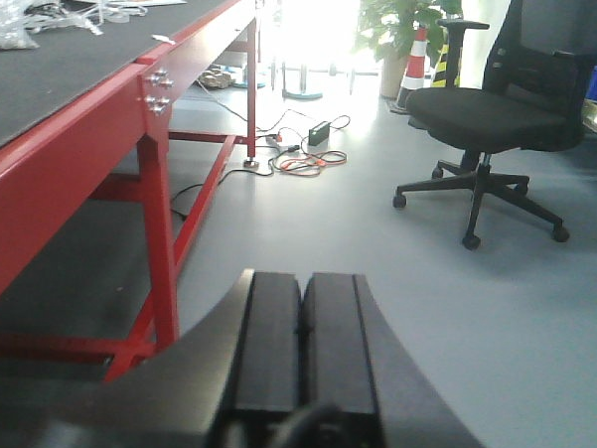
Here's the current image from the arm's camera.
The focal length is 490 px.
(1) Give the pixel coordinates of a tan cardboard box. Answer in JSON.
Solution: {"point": null}
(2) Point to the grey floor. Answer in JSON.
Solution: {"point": [314, 223]}
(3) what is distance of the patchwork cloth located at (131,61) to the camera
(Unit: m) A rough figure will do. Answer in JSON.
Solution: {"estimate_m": null}
